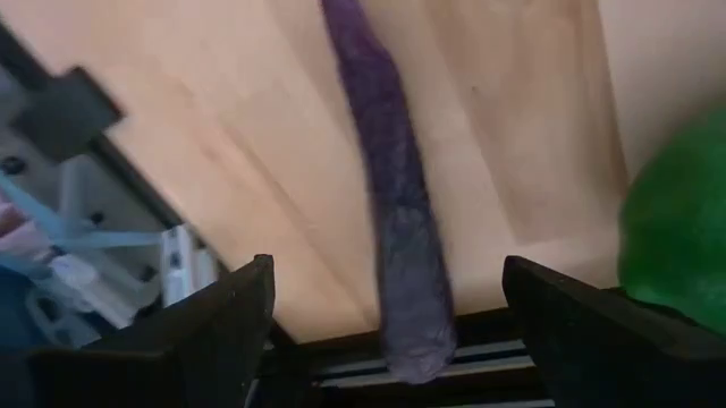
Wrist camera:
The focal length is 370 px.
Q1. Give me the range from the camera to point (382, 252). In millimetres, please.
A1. 147 mm

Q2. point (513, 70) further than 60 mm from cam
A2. yes

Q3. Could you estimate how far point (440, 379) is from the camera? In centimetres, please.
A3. 21.8 cm

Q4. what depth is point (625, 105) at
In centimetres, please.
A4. 12.0 cm

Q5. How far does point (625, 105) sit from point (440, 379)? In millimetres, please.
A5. 172 mm

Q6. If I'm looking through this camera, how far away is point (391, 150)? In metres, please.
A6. 0.131 m

